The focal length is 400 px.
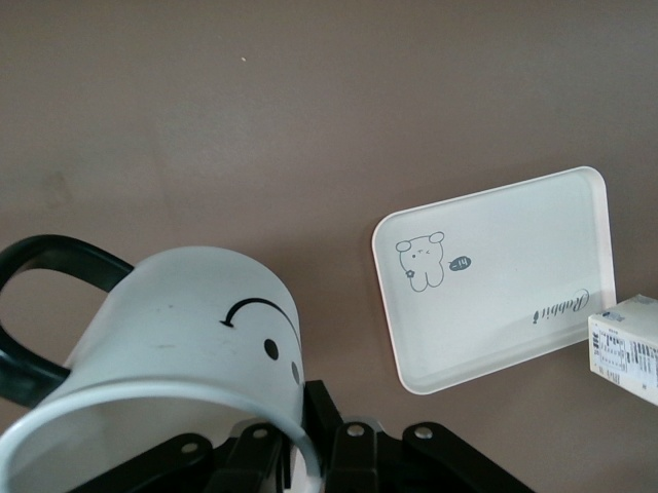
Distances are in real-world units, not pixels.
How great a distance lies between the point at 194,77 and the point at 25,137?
0.160m

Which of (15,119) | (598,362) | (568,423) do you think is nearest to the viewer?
(15,119)

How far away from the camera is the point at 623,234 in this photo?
20.11 inches

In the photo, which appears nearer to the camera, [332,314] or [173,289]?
[173,289]

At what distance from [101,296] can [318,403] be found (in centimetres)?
33.3

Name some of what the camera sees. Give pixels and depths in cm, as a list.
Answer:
- tray (492, 282): 47.7 cm
- milk (629, 346): 43.1 cm
- cup (175, 354): 10.9 cm

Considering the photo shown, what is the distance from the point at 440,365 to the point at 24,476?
425mm

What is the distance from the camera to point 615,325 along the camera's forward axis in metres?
0.446

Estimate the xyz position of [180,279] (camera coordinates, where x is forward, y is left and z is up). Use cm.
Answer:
(14.3, 5.5, -1.0)

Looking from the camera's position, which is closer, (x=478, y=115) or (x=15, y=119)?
(x=15, y=119)

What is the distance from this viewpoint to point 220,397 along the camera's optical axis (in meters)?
0.105

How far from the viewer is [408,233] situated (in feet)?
1.460

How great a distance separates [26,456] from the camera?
11.5 centimetres

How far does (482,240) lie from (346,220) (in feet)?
0.546

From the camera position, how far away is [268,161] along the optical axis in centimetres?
40.5

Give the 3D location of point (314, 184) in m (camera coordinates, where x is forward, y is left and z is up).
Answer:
(0.418, 0.019, 0.070)

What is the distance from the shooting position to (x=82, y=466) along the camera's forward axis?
138mm

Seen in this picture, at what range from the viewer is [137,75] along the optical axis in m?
0.369
